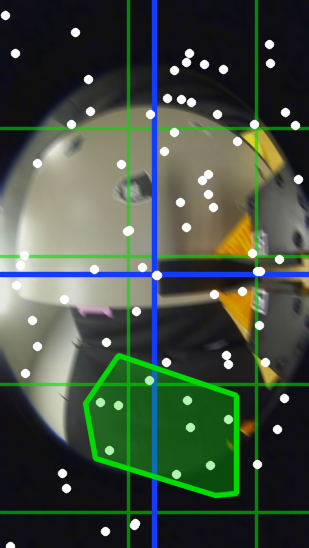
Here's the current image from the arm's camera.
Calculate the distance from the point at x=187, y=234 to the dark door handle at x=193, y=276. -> ~5.9cm
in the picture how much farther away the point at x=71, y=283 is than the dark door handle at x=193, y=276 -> 3.5cm, approximately.
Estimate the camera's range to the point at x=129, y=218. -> The point at x=129, y=218 sits about 15.0cm away.
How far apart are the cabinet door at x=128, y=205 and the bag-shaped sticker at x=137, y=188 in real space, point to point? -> About 2.6cm, straight-line.
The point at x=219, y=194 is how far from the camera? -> 14.6cm, roughly.
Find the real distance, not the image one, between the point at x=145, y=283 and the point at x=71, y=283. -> It comes to 12.3cm.
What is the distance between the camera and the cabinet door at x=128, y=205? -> Close to 14.8cm.
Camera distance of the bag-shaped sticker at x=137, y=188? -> Roughly 14.5cm.
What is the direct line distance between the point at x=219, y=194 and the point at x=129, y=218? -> About 14.2cm.
